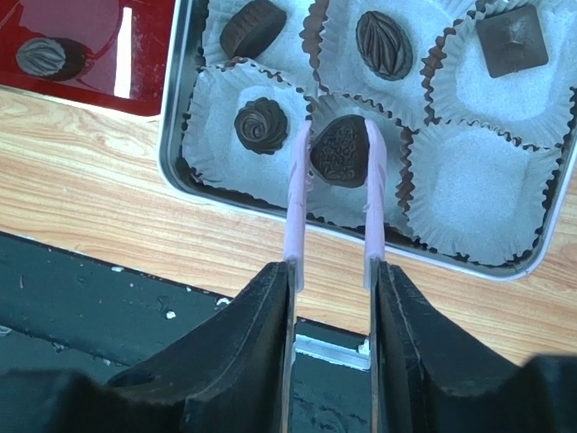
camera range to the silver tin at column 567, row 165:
21 centimetres.
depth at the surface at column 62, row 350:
36 centimetres.
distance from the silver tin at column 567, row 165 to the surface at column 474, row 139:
4 centimetres.
